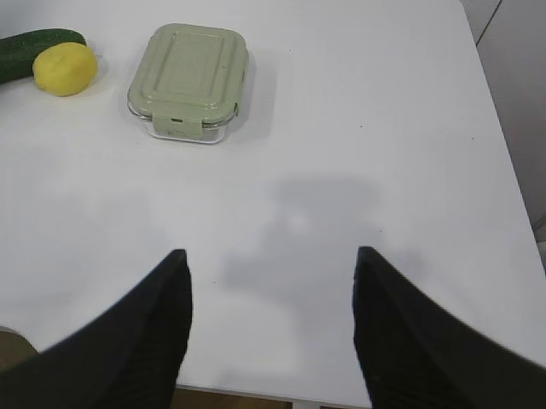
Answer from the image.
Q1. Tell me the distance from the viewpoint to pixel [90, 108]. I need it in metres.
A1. 0.459 metres

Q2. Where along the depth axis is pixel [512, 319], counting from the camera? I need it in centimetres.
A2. 36.0 centimetres

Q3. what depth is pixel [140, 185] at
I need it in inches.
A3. 16.0 inches

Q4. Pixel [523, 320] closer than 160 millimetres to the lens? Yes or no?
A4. no

